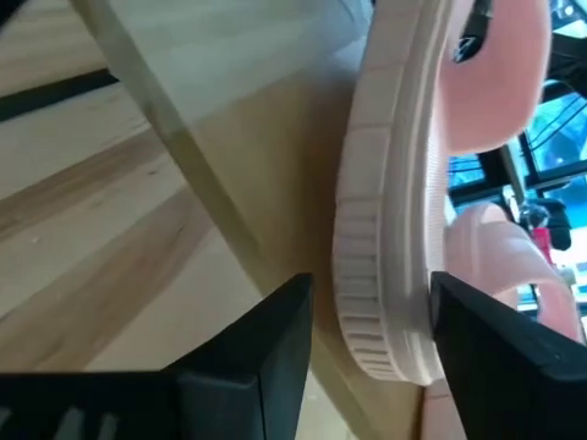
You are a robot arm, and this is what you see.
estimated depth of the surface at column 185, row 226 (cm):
27.3
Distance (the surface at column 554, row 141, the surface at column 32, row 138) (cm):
374.2
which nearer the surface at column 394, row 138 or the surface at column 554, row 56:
surface at column 394, row 138
